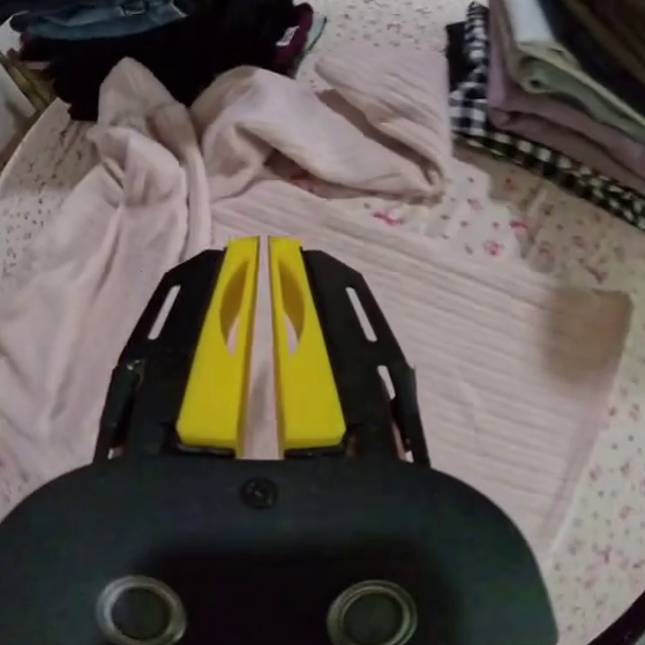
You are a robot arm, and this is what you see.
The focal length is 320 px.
From the camera, how far is the point at (330, 211)? I need it in centimetres. Roughly is fine. Leave out the unit.
33
Tell me the distance between the point at (382, 110) and the point at (389, 160). I need it in centimetres. Roughly is fine. Leave out the unit.
6
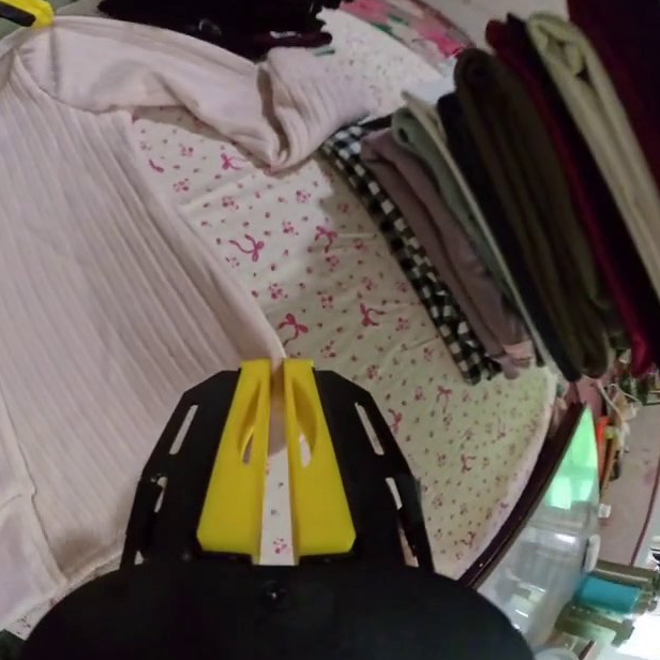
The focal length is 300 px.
From the camera, how far is the point at (211, 212)? I need it in centimetres. Roughly is fine. Leave out the unit.
30
Tell me the distance between the point at (353, 256) and the point at (119, 113). I need it in centimetres. Roughly is fine. Leave out the unit.
36
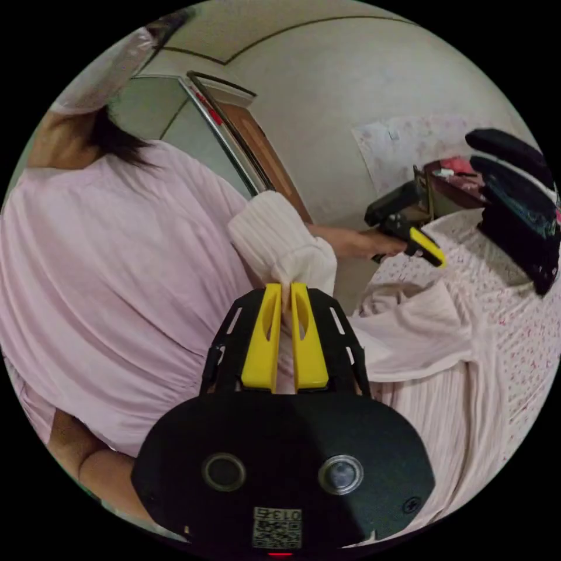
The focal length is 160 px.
From the camera, how far is the point at (423, 293)? I need it in centimetres. Roughly is fine. Leave out the unit.
33
Tell me the distance between the point at (418, 314) and the point at (423, 293). I need it in centimetres. Roughly is fine. Leave out the unit.
7
